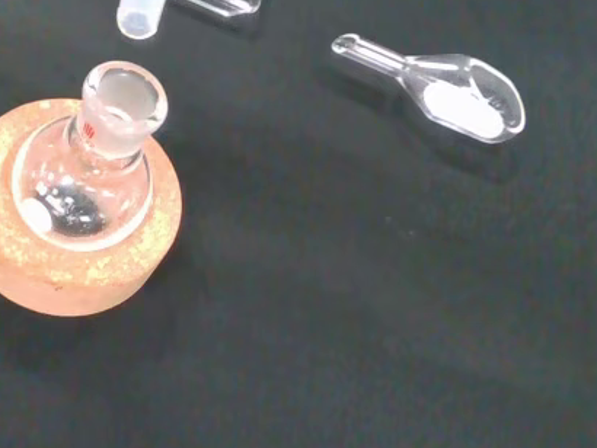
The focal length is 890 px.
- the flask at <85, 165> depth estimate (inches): 11
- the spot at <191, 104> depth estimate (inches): 16
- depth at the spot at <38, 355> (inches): 13
